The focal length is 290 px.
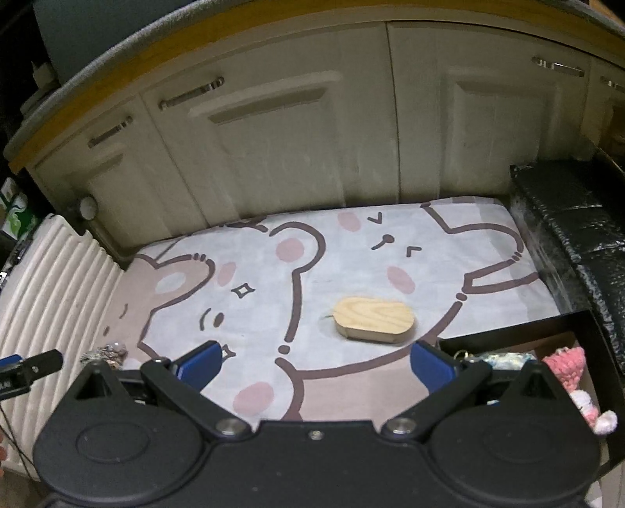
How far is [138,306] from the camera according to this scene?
1.424ft

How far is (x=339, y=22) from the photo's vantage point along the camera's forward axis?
24.2 cm

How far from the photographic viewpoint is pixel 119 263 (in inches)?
21.43

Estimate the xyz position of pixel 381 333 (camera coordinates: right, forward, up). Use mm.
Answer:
(67, 302, -66)

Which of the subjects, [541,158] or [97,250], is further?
[97,250]

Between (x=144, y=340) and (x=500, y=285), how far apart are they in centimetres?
51.8

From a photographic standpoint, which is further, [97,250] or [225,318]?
[97,250]

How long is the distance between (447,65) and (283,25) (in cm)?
21.0

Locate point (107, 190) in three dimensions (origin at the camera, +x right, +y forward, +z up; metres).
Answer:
(-0.405, 0.434, 0.155)

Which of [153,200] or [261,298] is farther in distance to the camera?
[153,200]

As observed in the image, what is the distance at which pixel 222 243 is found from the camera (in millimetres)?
477

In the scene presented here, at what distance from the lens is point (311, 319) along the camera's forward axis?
0.35 metres

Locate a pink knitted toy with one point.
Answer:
(566, 362)

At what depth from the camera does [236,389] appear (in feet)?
1.01

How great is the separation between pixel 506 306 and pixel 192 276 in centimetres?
46.5

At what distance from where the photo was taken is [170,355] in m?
0.36

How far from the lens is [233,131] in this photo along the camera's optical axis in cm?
37.1

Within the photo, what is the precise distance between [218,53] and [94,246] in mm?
422
